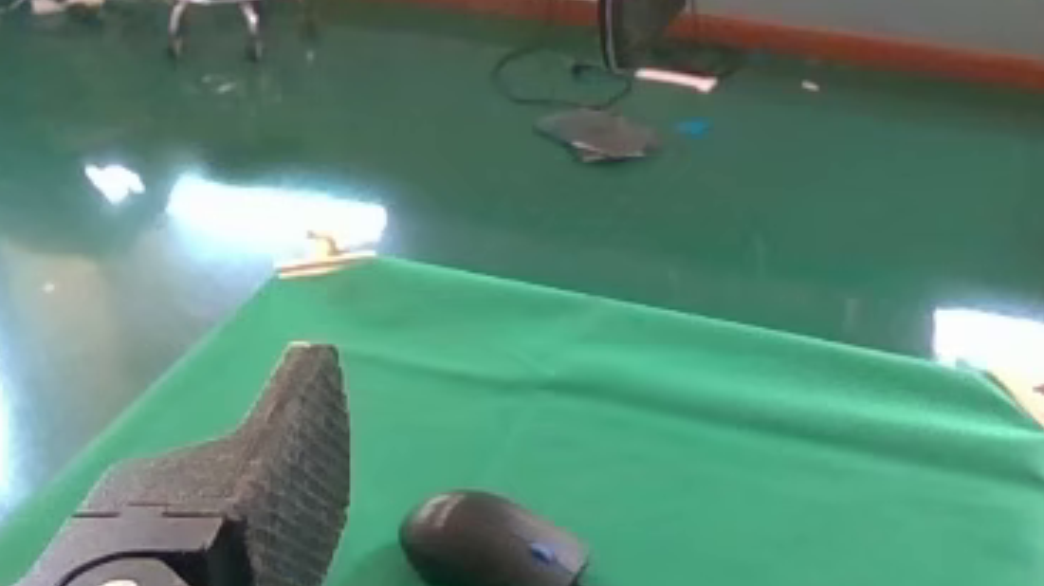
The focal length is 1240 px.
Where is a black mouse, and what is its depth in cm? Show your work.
Pixel: (487, 553)
Edges: (404, 520), (576, 577)
Apparent size = √((576 − 404)² + (577 − 520)²) = 181 px
True size ≈ 10.2 cm
Distance = focal length × true size / apparent size = 1240 × 10.2 / 181 = 69.9 cm
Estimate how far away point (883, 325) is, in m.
2.402
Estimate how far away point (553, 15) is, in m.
3.735
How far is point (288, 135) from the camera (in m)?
3.062
